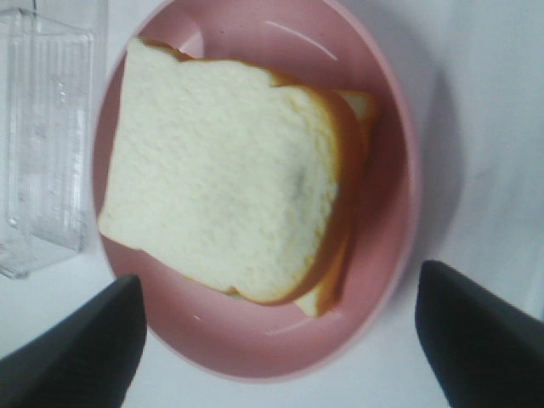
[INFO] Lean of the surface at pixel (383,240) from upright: 49 deg
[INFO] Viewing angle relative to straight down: 34 deg
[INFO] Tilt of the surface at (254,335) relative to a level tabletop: 36 deg
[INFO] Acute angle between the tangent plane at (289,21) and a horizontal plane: 33 deg
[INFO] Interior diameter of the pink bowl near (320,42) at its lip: 195 mm
